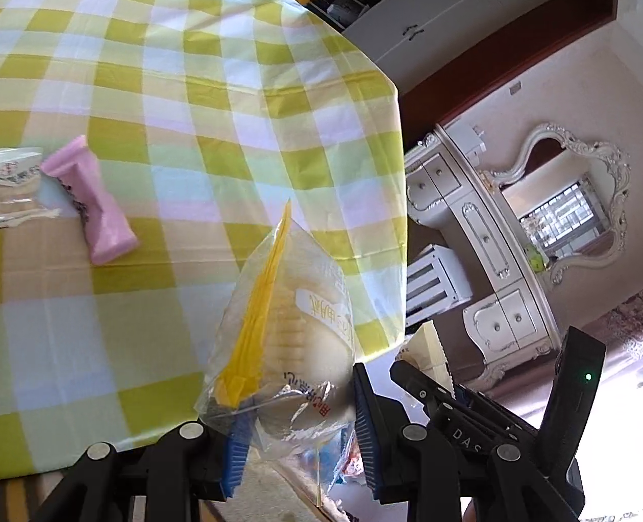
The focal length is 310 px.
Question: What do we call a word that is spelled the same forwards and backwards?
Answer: It is called a palindrome.

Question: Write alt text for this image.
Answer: A robotic gripper holds a clear plastic food package next to a table with a checked cloth.

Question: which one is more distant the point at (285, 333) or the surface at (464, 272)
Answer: surface at (464, 272)

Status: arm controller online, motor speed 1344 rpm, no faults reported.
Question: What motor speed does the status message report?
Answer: The reported motor speed is 1344 rpm.

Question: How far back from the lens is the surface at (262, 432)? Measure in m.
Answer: 0.080

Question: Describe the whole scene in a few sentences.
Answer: A black gripper holds a clear plastic package with a yellow strip beside a table covered in a checked cloth of green, white and beige. A pink wrapped item and another clear packet lie on the cloth. In the background, which appears tilted, there is an ornate white dressing table with a mirror, a slatted white stool and a bright area at the lower right.

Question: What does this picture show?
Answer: It shows a black gripper grasping a clear wrapped package near a checked tablecloth, with bedroom-style furniture behind it.

